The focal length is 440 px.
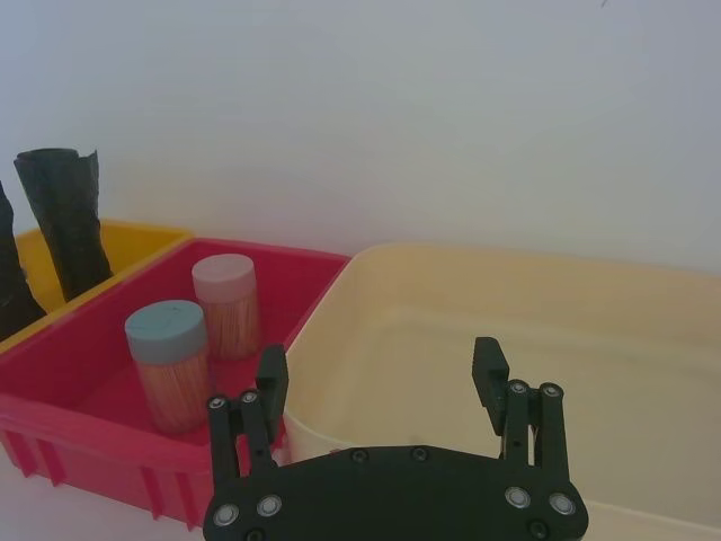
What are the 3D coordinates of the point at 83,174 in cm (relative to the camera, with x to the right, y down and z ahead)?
(-24.0, -8.3, 37.7)

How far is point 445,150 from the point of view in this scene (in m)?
0.386

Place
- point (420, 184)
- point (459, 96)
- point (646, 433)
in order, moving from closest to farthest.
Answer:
point (646, 433) < point (459, 96) < point (420, 184)

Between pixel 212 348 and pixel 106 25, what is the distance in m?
0.327

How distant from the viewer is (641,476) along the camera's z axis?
0.924ft

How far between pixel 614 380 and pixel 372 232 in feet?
0.816

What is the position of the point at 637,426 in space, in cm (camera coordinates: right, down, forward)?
(19.8, 11.3, 31.6)

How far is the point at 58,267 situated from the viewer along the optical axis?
16.04 inches

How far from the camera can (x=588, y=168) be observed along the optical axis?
1.175ft

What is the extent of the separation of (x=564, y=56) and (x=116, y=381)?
427 millimetres

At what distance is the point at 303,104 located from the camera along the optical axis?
1.321 feet

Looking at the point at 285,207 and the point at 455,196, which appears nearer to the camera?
the point at 455,196

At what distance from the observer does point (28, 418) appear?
237mm

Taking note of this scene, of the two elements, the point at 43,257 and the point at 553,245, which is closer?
the point at 553,245

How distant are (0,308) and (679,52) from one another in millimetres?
520

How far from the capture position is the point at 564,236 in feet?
1.283

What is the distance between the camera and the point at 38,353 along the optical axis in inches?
11.58

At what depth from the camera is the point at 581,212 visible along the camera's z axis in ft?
1.238

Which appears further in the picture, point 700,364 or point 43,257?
point 43,257

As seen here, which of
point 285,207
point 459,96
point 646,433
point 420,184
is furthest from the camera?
point 285,207

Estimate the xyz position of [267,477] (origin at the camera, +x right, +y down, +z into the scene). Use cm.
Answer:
(-2.4, 5.2, 11.1)

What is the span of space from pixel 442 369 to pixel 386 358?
4.8cm

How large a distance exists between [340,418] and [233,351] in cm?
11.2
